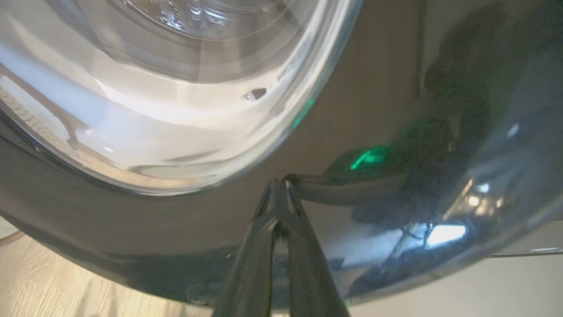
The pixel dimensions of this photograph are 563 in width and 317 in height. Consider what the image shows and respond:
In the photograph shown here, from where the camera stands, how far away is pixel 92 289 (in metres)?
0.461

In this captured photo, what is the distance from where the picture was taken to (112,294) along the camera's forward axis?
1.636 ft
